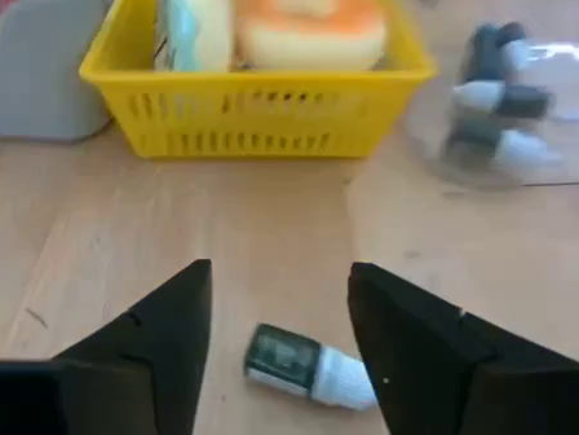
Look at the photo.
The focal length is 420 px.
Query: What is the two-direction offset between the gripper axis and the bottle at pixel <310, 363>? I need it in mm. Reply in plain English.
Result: To line the gripper up with the bottle at pixel <310, 363> in its own frame, it should move 13 millimeters right and 40 millimeters down.
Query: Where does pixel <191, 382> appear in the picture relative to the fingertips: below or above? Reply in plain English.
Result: In the picture, pixel <191, 382> is below the fingertips.
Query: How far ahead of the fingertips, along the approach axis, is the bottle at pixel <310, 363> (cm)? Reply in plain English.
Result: The approach-axis offset between the TCP and the bottle at pixel <310, 363> is 1.3 centimeters.
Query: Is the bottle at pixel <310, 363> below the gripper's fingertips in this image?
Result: Yes.
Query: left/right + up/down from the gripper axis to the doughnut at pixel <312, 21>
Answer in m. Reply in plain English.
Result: To center the doughnut at pixel <312, 21> on the tool axis, the gripper moves 0.024 meters right and 0.068 meters up.
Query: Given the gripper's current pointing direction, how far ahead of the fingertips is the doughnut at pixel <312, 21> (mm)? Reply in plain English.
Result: For the fingertips to be even with the doughnut at pixel <312, 21>, the arm must advance 119 millimeters.
